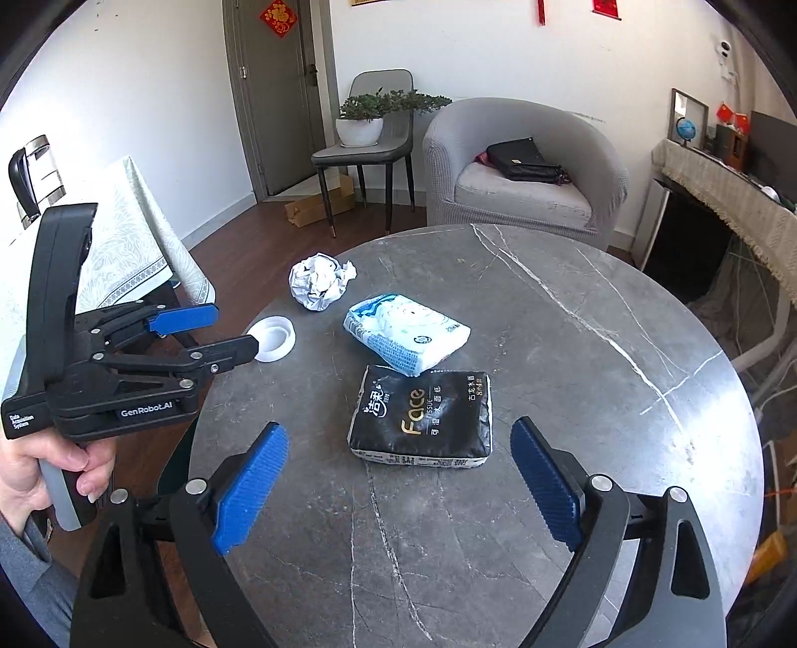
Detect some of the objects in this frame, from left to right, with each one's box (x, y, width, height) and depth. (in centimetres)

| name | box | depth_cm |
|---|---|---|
| cardboard box | [285, 174, 70, 53] | 155.7 |
| crumpled white paper | [289, 253, 68, 59] | 23.0 |
| gray chair | [311, 70, 104, 167] | 120.1 |
| potted green plant | [336, 89, 115, 59] | 109.2 |
| blue white wipes pack | [344, 294, 126, 83] | 18.3 |
| black tissue pack | [348, 365, 145, 103] | 15.4 |
| gray chair | [423, 98, 206, 152] | 92.4 |
| black leather bag | [487, 138, 80, 46] | 97.8 |

